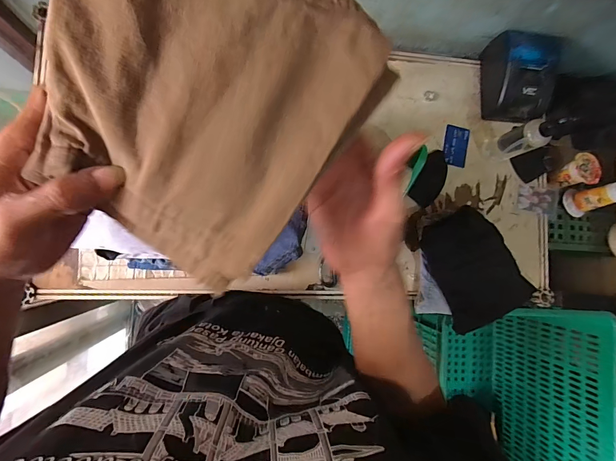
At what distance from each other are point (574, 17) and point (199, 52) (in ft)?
2.583

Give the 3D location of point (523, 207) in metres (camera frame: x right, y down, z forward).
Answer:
(0.458, -0.048, 0.713)

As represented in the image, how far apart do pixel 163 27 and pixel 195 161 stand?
0.070 m

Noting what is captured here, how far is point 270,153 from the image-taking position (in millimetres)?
200

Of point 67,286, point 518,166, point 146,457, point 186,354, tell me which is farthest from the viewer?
point 518,166

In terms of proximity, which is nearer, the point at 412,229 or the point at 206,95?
the point at 206,95

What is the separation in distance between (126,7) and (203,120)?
2.45 inches

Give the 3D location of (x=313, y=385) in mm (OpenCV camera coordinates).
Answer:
(6, 161, 349)

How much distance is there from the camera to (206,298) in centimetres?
48.5

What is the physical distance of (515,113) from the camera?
0.698 m

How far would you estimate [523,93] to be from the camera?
665 mm

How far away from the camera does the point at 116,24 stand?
0.556 ft

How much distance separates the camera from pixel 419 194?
68.4 cm

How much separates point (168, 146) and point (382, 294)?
196 mm

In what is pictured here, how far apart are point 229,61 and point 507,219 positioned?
0.702 m

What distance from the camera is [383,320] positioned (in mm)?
295

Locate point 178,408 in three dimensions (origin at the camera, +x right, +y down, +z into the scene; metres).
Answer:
(-0.093, 0.129, 0.242)

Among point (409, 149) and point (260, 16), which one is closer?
point (260, 16)

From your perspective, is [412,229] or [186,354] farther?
[412,229]

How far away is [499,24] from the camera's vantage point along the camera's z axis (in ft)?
2.167

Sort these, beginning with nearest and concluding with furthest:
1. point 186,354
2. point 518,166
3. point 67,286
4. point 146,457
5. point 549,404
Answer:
point 146,457, point 186,354, point 67,286, point 518,166, point 549,404

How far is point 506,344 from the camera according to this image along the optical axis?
3.303 feet

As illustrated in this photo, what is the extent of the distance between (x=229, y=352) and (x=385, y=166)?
0.238m
